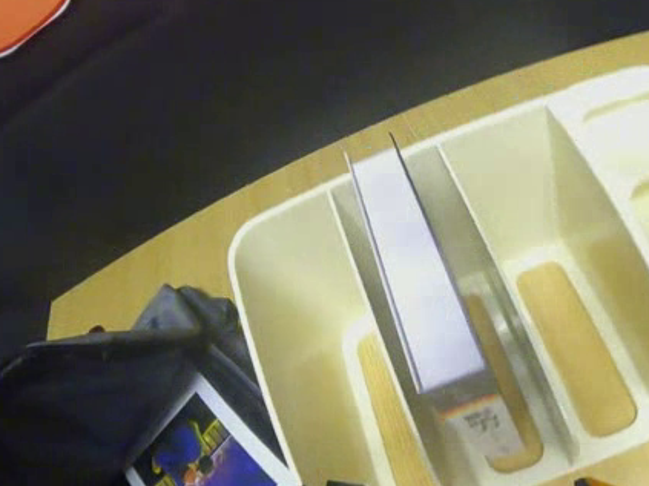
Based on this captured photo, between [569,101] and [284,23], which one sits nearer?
[569,101]

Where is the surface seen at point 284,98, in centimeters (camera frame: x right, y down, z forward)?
(-5.2, -19.2, 55.6)

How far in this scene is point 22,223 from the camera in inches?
22.34

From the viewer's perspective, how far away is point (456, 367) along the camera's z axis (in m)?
0.172

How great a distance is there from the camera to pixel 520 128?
0.997 ft

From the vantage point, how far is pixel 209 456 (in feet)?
1.311

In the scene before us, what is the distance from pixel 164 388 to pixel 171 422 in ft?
0.151

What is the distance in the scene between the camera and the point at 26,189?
0.530m

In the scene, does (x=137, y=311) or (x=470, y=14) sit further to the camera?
(x=137, y=311)

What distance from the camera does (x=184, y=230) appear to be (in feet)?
2.290

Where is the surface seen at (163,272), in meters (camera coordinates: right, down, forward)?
(-0.231, 0.041, 0.673)

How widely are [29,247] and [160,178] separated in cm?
22.8

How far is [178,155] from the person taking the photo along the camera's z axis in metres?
0.581

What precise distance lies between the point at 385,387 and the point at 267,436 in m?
0.115

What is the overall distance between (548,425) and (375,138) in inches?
17.54

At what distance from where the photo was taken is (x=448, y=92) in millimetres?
606

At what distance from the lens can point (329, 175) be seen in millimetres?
620

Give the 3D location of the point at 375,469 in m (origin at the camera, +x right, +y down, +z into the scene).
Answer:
(0.035, 0.211, 0.363)

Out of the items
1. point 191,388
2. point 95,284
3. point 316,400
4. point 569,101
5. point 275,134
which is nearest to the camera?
point 569,101

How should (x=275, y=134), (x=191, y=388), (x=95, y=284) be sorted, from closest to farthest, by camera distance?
1. (x=191, y=388)
2. (x=275, y=134)
3. (x=95, y=284)

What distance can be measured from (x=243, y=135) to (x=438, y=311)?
45.7 centimetres

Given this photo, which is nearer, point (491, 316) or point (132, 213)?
point (491, 316)

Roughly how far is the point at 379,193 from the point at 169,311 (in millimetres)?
381
